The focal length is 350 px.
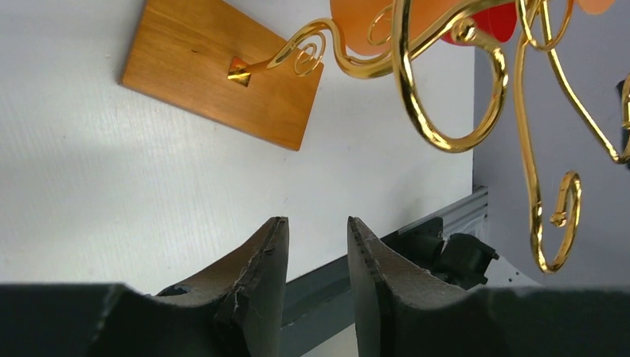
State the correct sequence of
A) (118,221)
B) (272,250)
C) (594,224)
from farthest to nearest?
(594,224) → (118,221) → (272,250)

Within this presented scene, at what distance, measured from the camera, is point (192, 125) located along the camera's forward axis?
380 mm

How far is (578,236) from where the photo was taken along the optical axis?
710 mm

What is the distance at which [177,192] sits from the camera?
0.38m

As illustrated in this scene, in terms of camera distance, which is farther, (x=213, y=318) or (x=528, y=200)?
(x=528, y=200)

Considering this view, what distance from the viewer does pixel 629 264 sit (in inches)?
25.73

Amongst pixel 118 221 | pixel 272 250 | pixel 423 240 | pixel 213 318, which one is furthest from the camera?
pixel 423 240

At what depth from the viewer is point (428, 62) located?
62.4 cm

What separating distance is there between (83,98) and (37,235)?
0.13 meters

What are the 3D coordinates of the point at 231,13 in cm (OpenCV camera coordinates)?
(-8.9, -17.5, 36.8)

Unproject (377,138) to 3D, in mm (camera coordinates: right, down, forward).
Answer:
(102, -66, 565)

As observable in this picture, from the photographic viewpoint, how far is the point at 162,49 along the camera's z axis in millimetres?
334

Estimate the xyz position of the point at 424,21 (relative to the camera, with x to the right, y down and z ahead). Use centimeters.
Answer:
(7.5, -10.8, 23.5)

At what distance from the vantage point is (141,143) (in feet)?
1.15

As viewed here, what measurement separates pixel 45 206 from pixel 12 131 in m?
0.07

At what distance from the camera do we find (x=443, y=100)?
666mm

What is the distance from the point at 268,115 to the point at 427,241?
0.38 m

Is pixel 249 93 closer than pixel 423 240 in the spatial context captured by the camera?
Yes

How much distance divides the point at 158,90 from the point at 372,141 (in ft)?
1.09

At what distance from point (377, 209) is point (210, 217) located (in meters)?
0.29

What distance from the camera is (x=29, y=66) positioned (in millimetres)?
291

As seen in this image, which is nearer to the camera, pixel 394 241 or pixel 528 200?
pixel 394 241

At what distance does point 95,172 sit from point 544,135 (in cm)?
79.2
